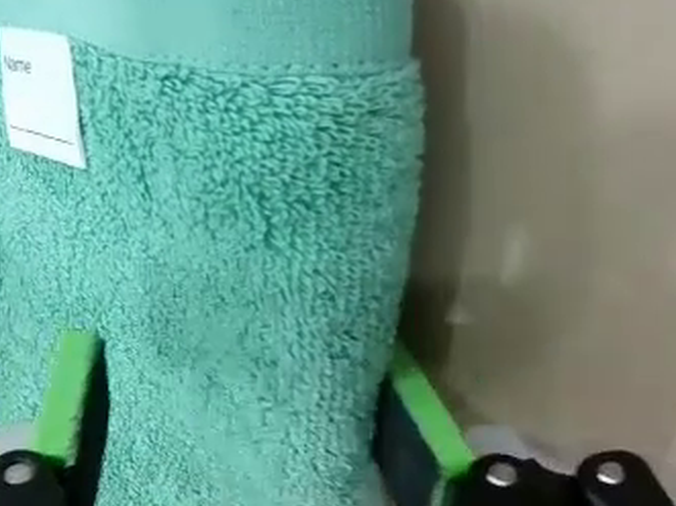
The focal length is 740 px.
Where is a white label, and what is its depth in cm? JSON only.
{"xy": [41, 113], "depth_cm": 15.1}
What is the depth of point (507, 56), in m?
0.11
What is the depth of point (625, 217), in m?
0.11
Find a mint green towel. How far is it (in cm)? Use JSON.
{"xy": [227, 241], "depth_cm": 12.4}
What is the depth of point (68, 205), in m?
0.15
